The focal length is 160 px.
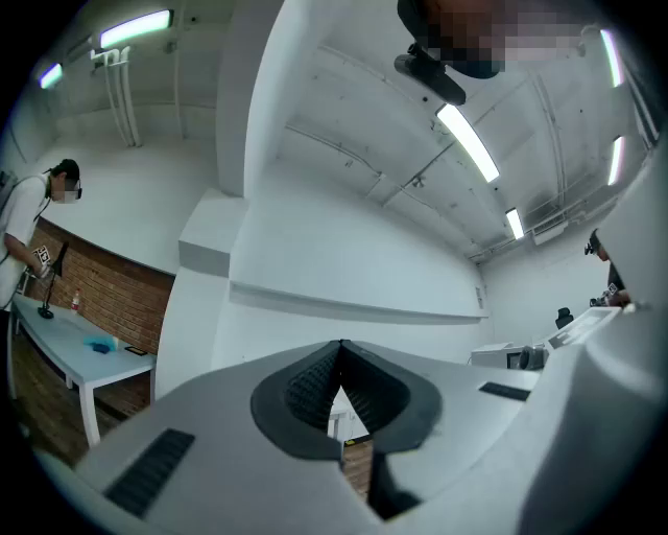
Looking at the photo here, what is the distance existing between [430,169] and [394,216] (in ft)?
2.81

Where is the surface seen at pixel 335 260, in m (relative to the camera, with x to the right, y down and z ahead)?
(-0.010, -0.055, 1.510)

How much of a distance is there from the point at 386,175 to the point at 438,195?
3.413ft

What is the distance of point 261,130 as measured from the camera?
847 millimetres

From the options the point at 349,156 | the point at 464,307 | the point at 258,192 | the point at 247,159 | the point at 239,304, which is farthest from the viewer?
the point at 464,307

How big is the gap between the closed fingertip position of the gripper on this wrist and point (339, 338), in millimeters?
1449

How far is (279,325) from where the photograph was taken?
1226mm

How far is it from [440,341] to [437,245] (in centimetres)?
172.4

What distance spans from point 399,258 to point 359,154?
142.2 cm

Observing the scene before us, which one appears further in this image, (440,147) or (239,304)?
(440,147)

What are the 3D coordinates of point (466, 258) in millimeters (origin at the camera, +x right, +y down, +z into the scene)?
(3249, -196, 3315)

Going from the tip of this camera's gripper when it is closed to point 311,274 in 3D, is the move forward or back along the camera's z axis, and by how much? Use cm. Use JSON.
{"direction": "forward", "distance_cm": 124.0}

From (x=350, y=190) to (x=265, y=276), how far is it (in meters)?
1.59

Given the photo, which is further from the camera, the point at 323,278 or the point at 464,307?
the point at 464,307

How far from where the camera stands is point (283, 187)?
1.54m

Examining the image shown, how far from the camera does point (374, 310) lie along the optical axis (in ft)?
5.56

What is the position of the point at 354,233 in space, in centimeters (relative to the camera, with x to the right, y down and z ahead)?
(20.1, -37.2, 175.5)

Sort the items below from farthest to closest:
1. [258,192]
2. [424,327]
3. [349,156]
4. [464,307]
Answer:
[464,307]
[424,327]
[349,156]
[258,192]

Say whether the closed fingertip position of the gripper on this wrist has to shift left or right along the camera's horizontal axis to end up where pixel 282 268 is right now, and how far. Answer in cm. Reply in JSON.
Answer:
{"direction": "left", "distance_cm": 45.2}

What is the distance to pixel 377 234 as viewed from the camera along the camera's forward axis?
6.361 ft

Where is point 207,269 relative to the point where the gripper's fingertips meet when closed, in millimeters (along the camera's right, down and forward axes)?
(-924, -34, 824)

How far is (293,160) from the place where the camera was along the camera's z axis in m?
1.71

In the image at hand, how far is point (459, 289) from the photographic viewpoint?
2574 mm

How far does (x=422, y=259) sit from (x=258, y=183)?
2.38m

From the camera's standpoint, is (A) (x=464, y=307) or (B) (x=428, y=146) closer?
(B) (x=428, y=146)

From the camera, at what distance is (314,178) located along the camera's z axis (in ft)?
5.94

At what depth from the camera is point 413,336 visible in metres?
1.82
